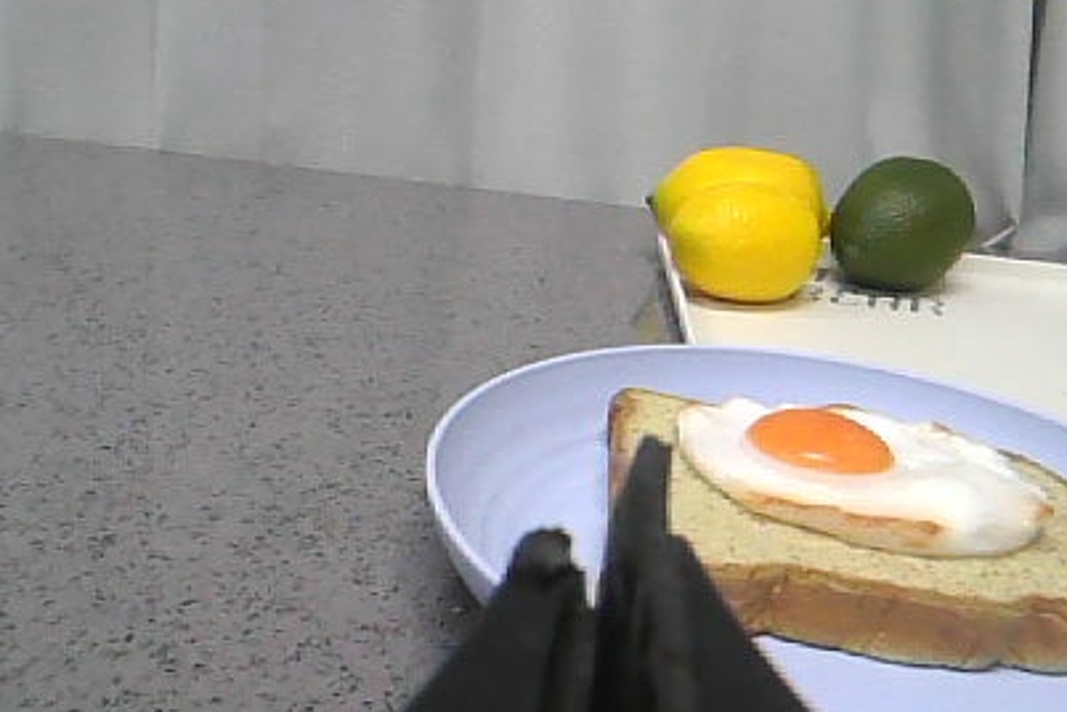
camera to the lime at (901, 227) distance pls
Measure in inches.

25.1 in

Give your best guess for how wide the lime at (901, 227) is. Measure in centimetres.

7.5 cm

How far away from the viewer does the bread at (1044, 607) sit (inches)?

12.4 in

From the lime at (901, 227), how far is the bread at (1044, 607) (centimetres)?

34.4 cm

